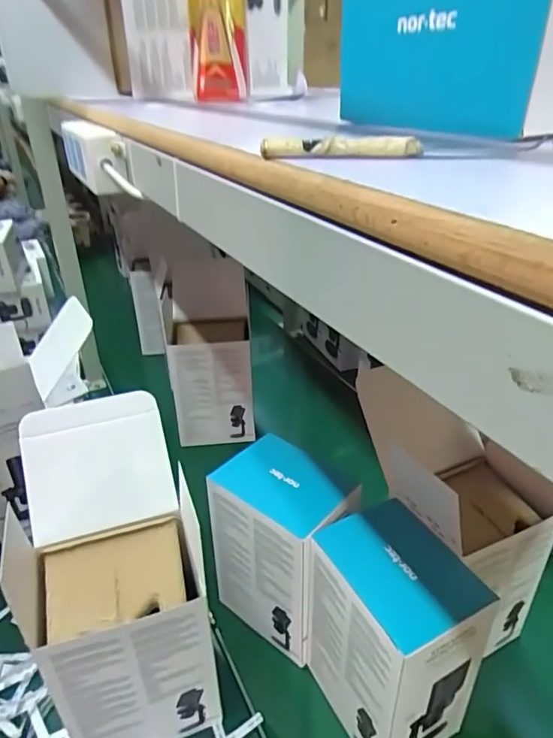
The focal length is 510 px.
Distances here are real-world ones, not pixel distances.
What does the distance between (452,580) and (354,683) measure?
15.6 cm

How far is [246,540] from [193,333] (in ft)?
1.599

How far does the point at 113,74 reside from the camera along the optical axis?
723 millimetres

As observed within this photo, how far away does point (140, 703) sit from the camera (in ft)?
1.657

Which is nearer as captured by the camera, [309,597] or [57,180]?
[309,597]

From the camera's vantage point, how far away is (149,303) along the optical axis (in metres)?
1.281

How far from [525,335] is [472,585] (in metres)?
0.426

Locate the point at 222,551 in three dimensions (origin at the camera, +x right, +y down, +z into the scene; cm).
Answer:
(-7.0, 23.6, 66.1)

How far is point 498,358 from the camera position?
0.432ft

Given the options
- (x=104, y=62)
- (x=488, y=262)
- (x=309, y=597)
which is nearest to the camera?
(x=488, y=262)

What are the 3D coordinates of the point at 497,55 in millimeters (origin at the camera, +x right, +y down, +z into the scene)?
(136, -193, 315)

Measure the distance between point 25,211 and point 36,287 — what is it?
101.9cm

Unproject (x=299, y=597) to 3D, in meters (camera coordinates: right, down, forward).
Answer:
(0.026, 0.260, 0.579)

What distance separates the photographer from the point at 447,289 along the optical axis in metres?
0.142

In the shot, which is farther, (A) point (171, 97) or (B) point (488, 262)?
(A) point (171, 97)

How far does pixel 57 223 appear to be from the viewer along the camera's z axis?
106.3 centimetres

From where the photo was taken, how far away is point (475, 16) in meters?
0.264

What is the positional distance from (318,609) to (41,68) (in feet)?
2.710

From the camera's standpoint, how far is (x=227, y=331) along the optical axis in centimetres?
100.7

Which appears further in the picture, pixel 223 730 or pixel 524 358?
pixel 223 730

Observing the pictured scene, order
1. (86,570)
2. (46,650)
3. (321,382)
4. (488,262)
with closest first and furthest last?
(488,262)
(46,650)
(86,570)
(321,382)

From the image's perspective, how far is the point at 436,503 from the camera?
1.720ft

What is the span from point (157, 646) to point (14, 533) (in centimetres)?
17.1
